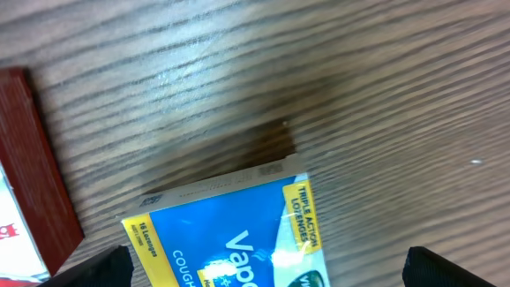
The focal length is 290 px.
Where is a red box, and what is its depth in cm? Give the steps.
Pixel: (33, 235)
Endpoints: (33, 103), (33, 282)
Span in pixels = 282 - 103 = 179 px
Physical span ≈ 7.7 cm
Distance = focal length · physical span / span in pixels = 290 · 7.7 / 179 = 12.5 cm
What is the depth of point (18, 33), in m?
0.118
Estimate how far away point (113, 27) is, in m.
0.120
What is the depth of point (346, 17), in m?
0.126
